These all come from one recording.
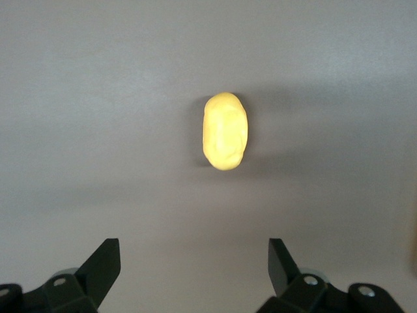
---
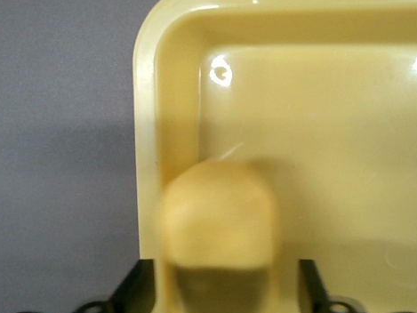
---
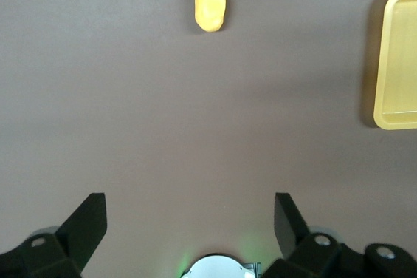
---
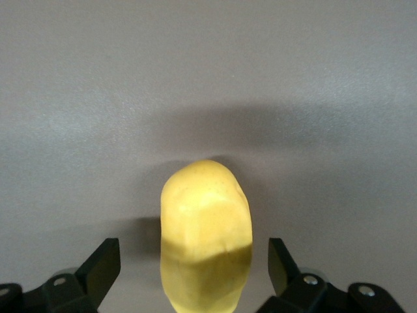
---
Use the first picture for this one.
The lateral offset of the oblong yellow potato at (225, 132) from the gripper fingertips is 1.0 inches right.
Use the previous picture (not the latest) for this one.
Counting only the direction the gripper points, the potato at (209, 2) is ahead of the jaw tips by 12.2 inches.
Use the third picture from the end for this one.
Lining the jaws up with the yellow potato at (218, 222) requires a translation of 0.1 inches left and 1.3 inches up.
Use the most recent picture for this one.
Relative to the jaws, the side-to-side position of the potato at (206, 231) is 0.3 inches right.
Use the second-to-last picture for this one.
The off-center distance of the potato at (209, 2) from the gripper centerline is 0.5 inches right.
